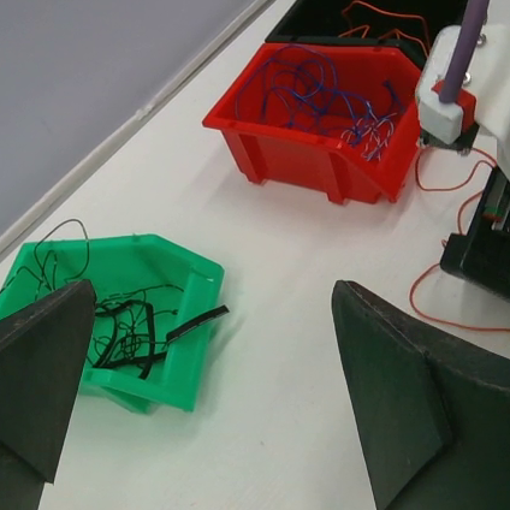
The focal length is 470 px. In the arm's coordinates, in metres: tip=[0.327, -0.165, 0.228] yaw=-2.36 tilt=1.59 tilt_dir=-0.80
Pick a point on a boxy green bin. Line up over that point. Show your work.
Boxy green bin: pixel (181, 282)
Spot straight below the gripper: (342, 461)
Error right in the picture ≈ -0.110 m
Error up in the picture ≈ 0.150 m
Picture right, in the arm's axes = (cos(yaw), sin(yaw)) = (cos(-2.36), sin(-2.36)) = (-0.710, -0.704)
Picture up, in the arm's axes = (-sin(yaw), cos(yaw)) = (0.704, -0.710)
Move = error right * picture right + error up * picture up = -0.110 * (-0.710, -0.704) + 0.150 * (0.704, -0.710) = (0.184, -0.029) m
New position = tip + move = (0.327, -0.165) + (0.184, -0.029) = (0.511, -0.194) m
Distance to move = sqrt(0.184^2 + (-0.029)^2) = 0.186 m
Lined up already (within 0.02 m)? 0.186 >= 0.02, so no
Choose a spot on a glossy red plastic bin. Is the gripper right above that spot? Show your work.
Glossy red plastic bin: pixel (273, 152)
Spot straight below the gripper: (342, 461)
Error right in the picture ≈ -0.011 m
Error up in the picture ≈ 0.245 m
Picture right, in the arm's axes = (cos(yaw), sin(yaw)) = (cos(-2.36), sin(-2.36)) = (-0.710, -0.704)
Picture up, in the arm's axes = (-sin(yaw), cos(yaw)) = (0.704, -0.710)
Move = error right * picture right + error up * picture up = -0.011 * (-0.710, -0.704) + 0.245 * (0.704, -0.710) = (0.180, -0.166) m
New position = tip + move = (0.327, -0.165) + (0.180, -0.166) = (0.507, -0.331) m
Distance to move = sqrt(0.180^2 + (-0.166)^2) = 0.245 m
Lined up (within 0.02 m)? 0.245 >= 0.02, so no
